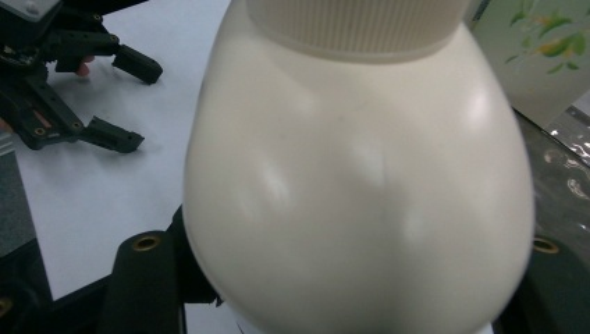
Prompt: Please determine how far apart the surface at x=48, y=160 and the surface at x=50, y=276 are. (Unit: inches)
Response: Approx. 4.1 in.

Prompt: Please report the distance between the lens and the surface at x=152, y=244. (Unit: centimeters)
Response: Approx. 7.5 cm.

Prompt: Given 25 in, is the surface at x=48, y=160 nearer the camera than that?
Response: Yes.

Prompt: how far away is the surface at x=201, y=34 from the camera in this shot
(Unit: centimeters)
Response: Approx. 34.5 cm.

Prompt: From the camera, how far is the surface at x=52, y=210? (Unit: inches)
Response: Approx. 9.3 in.

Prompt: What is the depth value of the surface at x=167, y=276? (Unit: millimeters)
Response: Approx. 63 mm.

